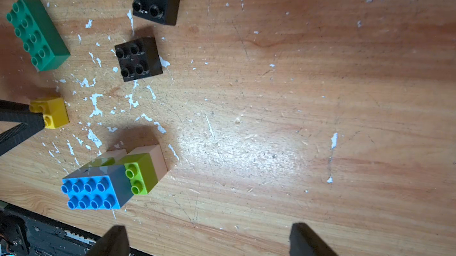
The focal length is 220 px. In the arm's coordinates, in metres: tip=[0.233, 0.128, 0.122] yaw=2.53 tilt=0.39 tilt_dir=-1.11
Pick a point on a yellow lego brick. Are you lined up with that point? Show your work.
Yellow lego brick: pixel (51, 106)
Spot straight below the gripper: (252, 139)
Offset right in the image ≈ -0.234 m
Offset up in the image ≈ 0.011 m
Image right, in the arm's axes = (cos(yaw), sin(yaw)) = (cos(2.53), sin(2.53)) = (-0.819, 0.574)
Image up, in the arm's axes = (-sin(yaw), cos(yaw)) = (-0.574, -0.819)
Move = offset right * image right + offset up * image up = -0.234 * (-0.819, 0.574) + 0.011 * (-0.574, -0.819) = (0.185, -0.143) m
New position = tip + move = (0.233, 0.128) + (0.185, -0.143) = (0.418, -0.015) m
Length of the move = sqrt(0.185^2 + (-0.143)^2) = 0.234 m
Lined up (within 0.02 m)? 0.234 >= 0.02, so no
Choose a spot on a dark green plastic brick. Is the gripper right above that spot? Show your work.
Dark green plastic brick: pixel (28, 17)
Spot straight below the gripper: (252, 139)
Offset right in the image ≈ -0.232 m
Offset up in the image ≈ 0.101 m
Image right, in the arm's axes = (cos(yaw), sin(yaw)) = (cos(2.53), sin(2.53)) = (-0.819, 0.574)
Image up, in the arm's axes = (-sin(yaw), cos(yaw)) = (-0.574, -0.819)
Move = offset right * image right + offset up * image up = -0.232 * (-0.819, 0.574) + 0.101 * (-0.574, -0.819) = (0.132, -0.216) m
New position = tip + move = (0.233, 0.128) + (0.132, -0.216) = (0.365, -0.088) m
Length of the move = sqrt(0.132^2 + (-0.216)^2) = 0.253 m
Lined up (within 0.02 m)? 0.253 >= 0.02, so no
